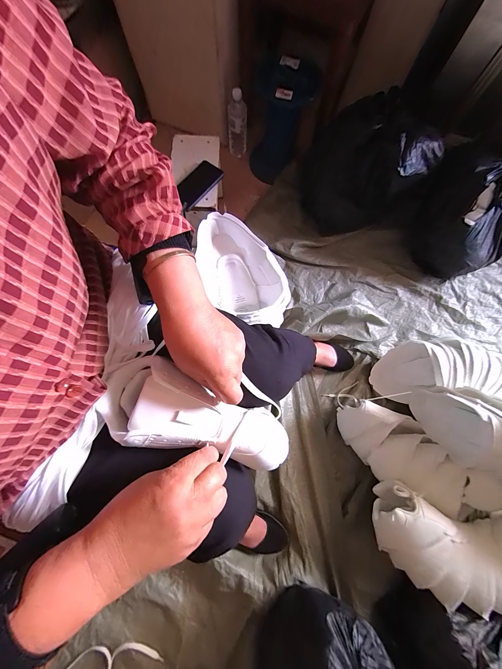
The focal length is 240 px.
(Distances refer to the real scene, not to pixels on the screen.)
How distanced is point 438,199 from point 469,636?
3.742ft

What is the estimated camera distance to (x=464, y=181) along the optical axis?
717 mm

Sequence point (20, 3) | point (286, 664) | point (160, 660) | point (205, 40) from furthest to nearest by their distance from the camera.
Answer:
point (205, 40)
point (160, 660)
point (286, 664)
point (20, 3)

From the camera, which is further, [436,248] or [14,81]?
[436,248]

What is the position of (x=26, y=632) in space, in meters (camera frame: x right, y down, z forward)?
(-0.160, 0.212, 0.172)

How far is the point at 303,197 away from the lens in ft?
2.96

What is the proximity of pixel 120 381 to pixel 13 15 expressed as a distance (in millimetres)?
308

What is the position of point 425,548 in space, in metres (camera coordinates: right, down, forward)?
(0.386, 0.473, 0.534)

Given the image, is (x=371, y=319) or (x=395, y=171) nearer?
(x=395, y=171)

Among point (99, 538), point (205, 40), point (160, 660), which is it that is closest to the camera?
point (99, 538)

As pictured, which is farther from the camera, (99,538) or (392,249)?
(392,249)

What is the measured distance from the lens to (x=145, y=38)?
792mm

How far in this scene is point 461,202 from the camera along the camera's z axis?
0.76 metres

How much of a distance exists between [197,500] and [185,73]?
1.22 metres

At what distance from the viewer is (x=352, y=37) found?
65.3 cm

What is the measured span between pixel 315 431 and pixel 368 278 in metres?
0.56

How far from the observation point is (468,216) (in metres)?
0.71

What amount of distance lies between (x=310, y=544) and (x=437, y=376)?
0.58m

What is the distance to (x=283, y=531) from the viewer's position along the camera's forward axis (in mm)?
669

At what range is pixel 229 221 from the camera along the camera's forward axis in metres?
0.48

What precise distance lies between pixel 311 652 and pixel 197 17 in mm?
1603

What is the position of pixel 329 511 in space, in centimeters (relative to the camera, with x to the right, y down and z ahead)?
(22.2, 50.3, 68.5)

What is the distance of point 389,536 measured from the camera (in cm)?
57.6
